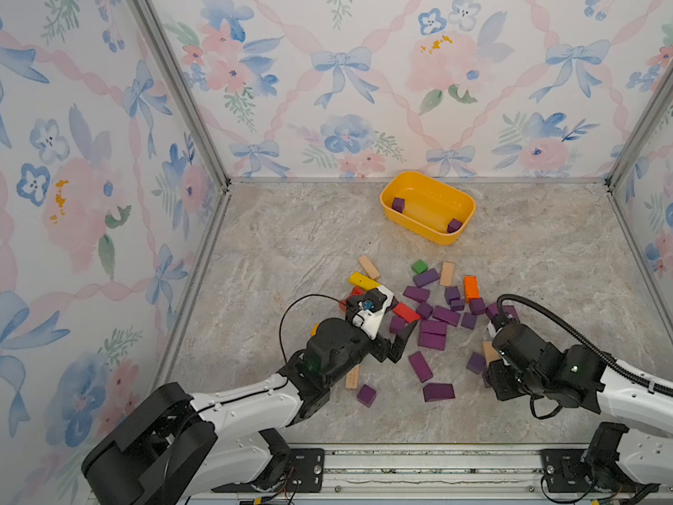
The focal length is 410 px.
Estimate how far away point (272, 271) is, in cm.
103.7
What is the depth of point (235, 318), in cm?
95.5
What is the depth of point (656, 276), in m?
1.081
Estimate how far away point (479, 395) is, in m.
0.849
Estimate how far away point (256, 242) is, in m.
1.095
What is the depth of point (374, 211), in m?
1.162
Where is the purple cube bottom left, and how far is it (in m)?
(366, 394), 0.825 m
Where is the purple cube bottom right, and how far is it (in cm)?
(477, 362), 86.6 cm
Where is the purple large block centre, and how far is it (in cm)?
(431, 334), 92.7 cm
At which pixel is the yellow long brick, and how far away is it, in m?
(364, 281), 1.002 m
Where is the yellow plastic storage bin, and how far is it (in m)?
(431, 203), 1.166 m
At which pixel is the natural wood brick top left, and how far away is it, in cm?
(370, 270), 102.5 cm
